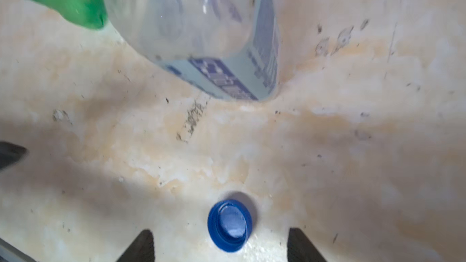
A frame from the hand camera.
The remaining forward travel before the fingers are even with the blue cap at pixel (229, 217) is 6.2 cm.
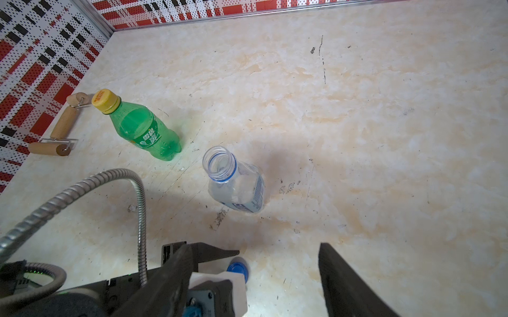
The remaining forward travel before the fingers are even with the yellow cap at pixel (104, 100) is 19.2 cm.
